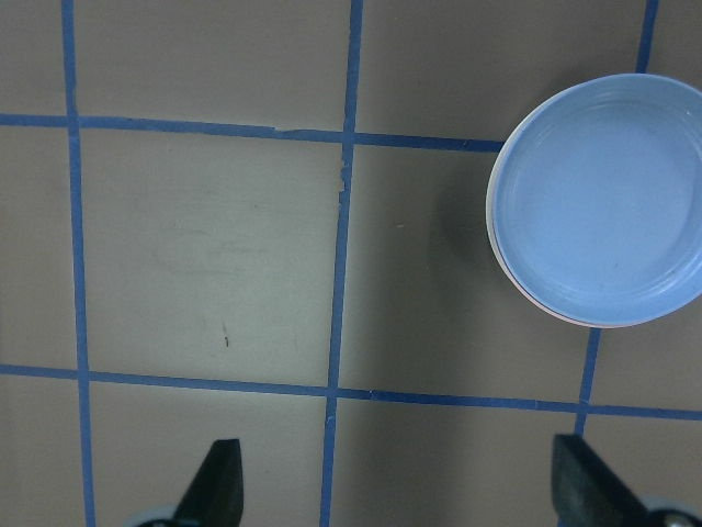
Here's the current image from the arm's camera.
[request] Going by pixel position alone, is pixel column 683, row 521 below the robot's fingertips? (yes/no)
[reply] Yes
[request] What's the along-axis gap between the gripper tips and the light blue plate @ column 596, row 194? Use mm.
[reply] 291
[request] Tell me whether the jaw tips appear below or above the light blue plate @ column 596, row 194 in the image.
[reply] Below
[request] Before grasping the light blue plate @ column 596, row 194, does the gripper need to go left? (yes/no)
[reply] No
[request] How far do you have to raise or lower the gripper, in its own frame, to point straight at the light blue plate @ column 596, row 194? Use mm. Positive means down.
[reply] -88
